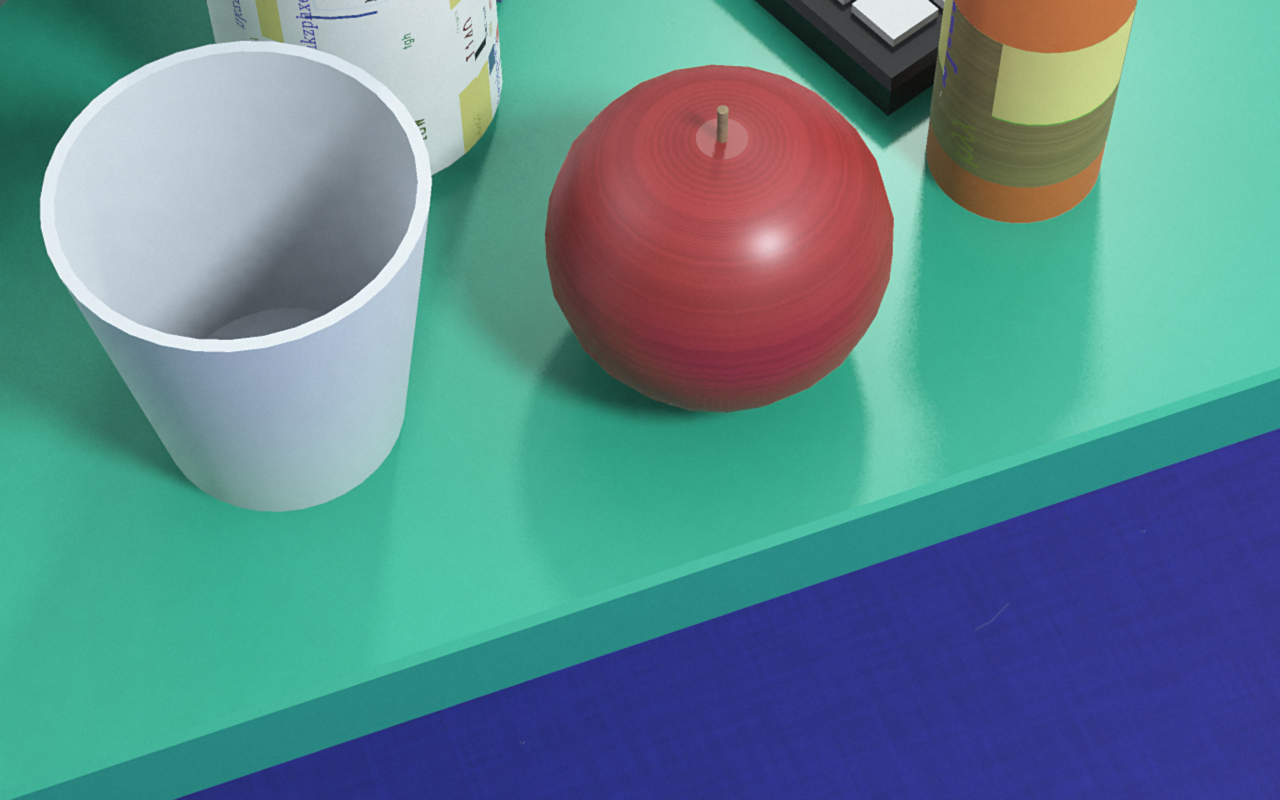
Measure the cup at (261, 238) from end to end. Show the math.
Real span ~ 10.8 cm
Endpoints: (152, 62), (391, 447)
Span in pixels = sqrt((391 - 152)**2 + (447 - 62)**2) = 453 px
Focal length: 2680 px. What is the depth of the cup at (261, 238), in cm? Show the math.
Depth = focal length * real span / span in pixels = 2680 * 10.8 / 453 = 63.9 cm
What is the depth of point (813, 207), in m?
0.60
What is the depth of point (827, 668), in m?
1.34
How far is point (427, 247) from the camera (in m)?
0.68
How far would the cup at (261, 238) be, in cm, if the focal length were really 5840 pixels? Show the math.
Depth = focal length * real span / span in pixels = 5840 * 10.8 / 453 = 139.2 cm
